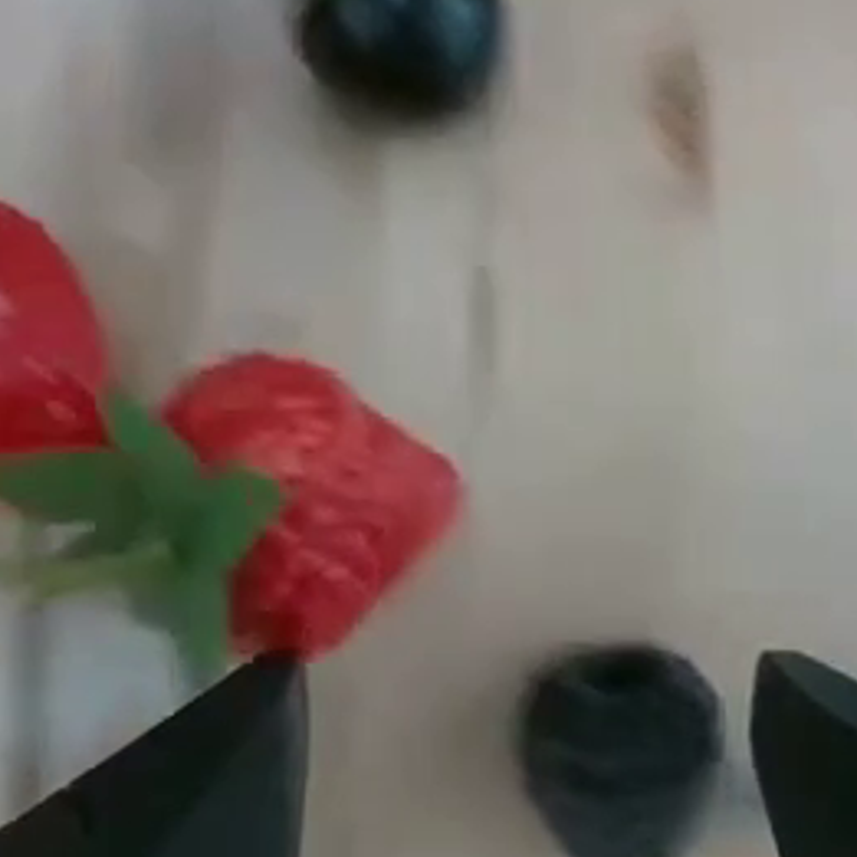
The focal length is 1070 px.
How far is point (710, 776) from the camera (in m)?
0.12
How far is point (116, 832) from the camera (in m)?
0.07
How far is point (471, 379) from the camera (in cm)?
13.5
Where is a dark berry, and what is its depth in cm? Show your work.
Position in the image: (618, 760)
Edges: (520, 763), (720, 763)
Apparent size = 720 − 520 = 200 px
Real size ≈ 2.3 cm
Distance = focal length × real size ÷ apparent size = 1070 × 2.3 ÷ 200 = 12.3 cm
